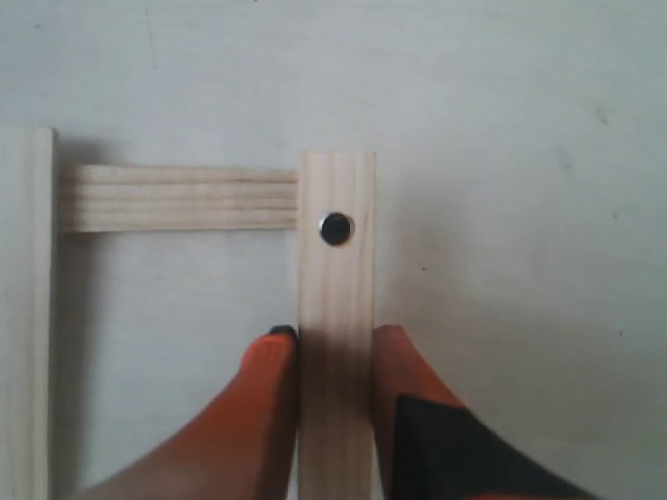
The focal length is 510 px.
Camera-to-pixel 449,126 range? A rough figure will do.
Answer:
Roughly 183 mm from the viewpoint.
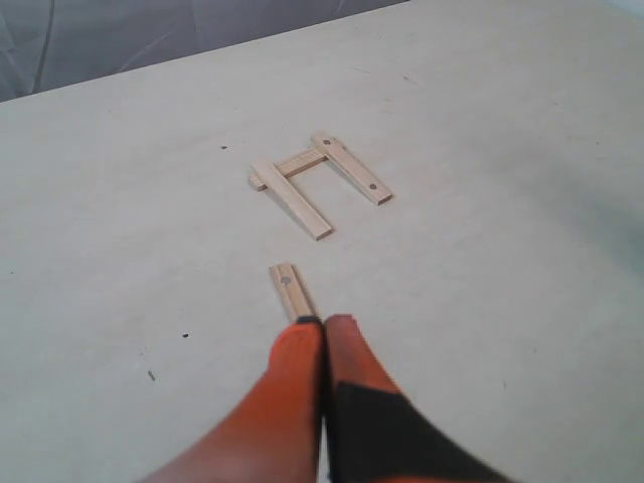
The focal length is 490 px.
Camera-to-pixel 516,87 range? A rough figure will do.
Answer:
Roughly 636 mm from the viewpoint.
